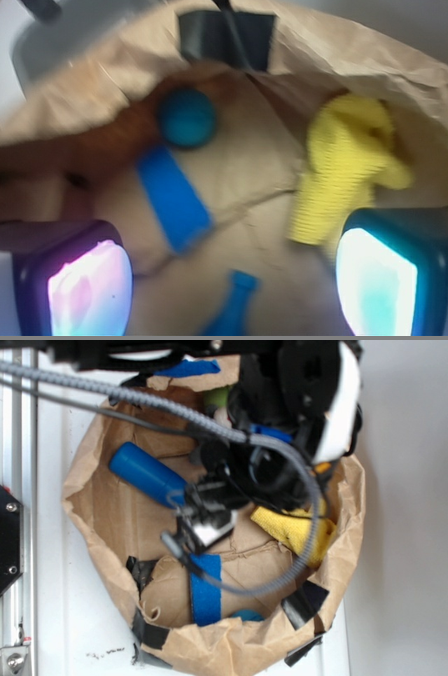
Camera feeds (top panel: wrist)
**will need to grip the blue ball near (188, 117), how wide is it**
3.9cm or so.

